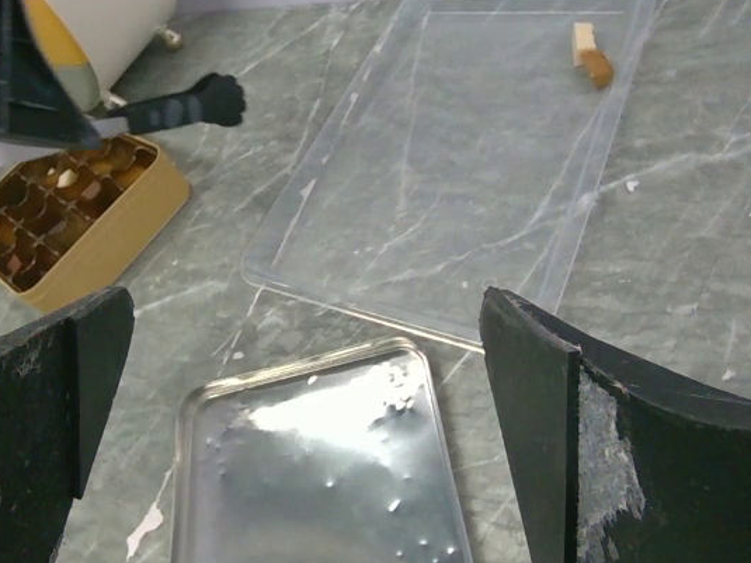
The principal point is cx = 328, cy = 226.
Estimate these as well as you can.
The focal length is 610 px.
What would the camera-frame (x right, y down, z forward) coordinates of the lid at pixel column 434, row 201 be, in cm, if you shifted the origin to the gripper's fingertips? (9.1, -3.9, 34.3)
